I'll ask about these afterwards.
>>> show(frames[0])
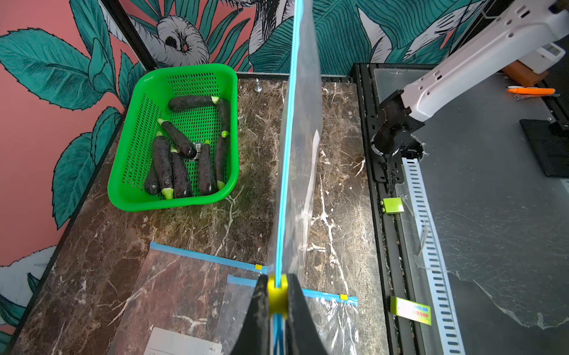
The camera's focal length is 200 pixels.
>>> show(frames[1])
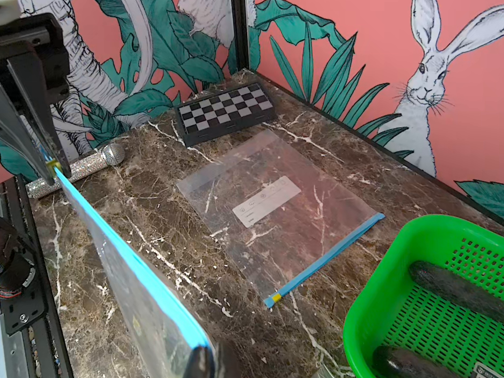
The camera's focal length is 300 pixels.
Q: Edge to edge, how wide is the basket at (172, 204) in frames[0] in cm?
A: Around 27.0 centimeters across.
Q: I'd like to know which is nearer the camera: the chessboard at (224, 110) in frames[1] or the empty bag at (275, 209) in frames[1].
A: The empty bag is closer.
